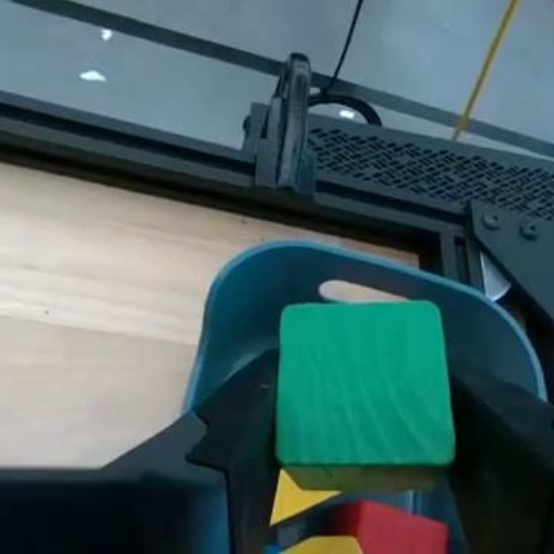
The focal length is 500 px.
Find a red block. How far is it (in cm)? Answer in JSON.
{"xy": [385, 527], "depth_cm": 14.3}
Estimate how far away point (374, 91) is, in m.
1.630
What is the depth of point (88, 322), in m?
0.179
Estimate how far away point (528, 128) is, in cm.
178.7
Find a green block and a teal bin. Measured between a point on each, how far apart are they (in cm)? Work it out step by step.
Green block: pixel (365, 379), depth ≈ 8.6 cm
Teal bin: pixel (245, 300), depth ≈ 15.7 cm
Gap in the image plane ≈ 3.2 cm
Depth gap = 15.7 - 8.6 = 7.1 cm
Distance = √(gap in the image plane² + depth gap²) = √(3.2² + 7.1²) = 7.8 cm
